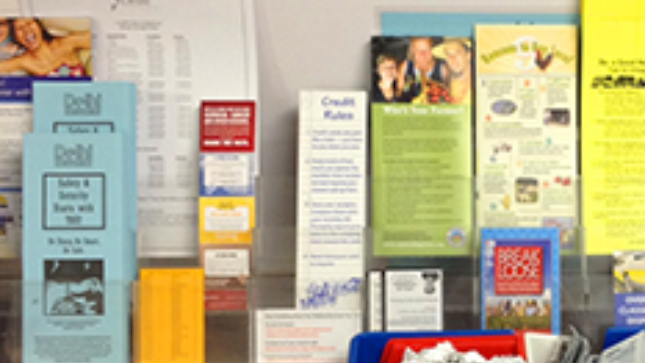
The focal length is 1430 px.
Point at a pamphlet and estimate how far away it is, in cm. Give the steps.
Pixel: (330, 220)
Endpoints: (330, 361), (333, 92)
Size in pixels = √((333 − 330)² + (361 − 92)²) = 269 px
Real size ≈ 24.6 cm
Distance from the camera = focal length × real size / size in pixels = 1430 × 24.6 / 269 = 130.8 cm
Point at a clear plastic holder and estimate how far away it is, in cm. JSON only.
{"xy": [458, 303], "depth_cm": 130.7}
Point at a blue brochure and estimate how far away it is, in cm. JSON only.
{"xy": [76, 250], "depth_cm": 129.2}
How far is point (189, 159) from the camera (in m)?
1.344
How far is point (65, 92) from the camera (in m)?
1.307
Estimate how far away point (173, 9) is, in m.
1.318
